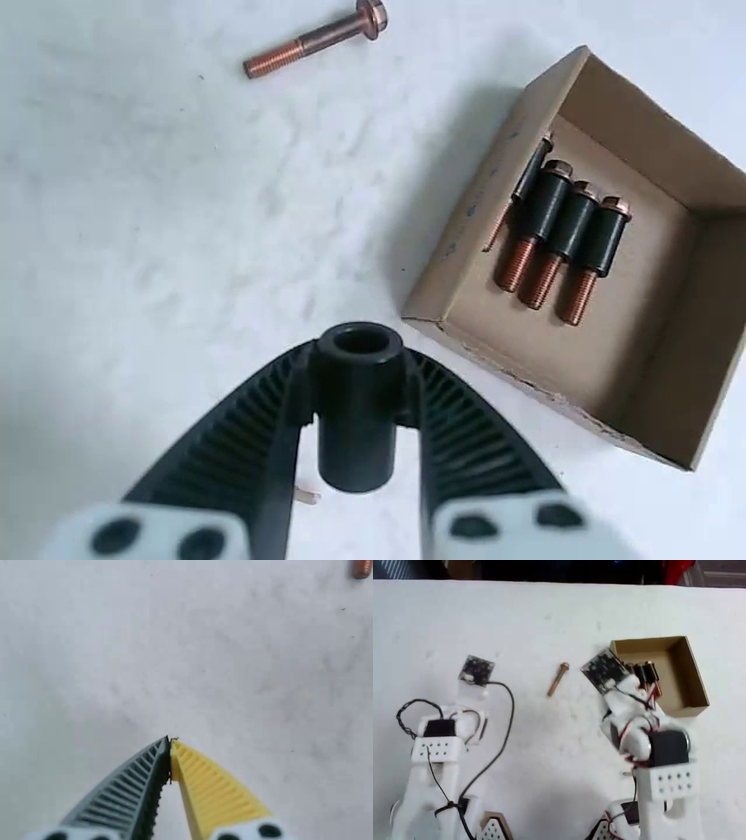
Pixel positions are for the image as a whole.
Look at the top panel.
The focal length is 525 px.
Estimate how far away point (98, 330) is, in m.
0.233
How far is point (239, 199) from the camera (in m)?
0.252
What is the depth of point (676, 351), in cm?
29.6
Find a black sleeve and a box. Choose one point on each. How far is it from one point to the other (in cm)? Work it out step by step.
Black sleeve: pixel (355, 408), depth ≈ 12.0 cm
Box: pixel (467, 250), depth ≈ 23.6 cm
Offset across the image ≈ 6.1 cm
Depth offset = 23.6 − 12.0 = 11.6 cm
Straight-line distance = √(offset across the image² + depth offset²) = √(6.1² + 11.6²) = 13.1 cm
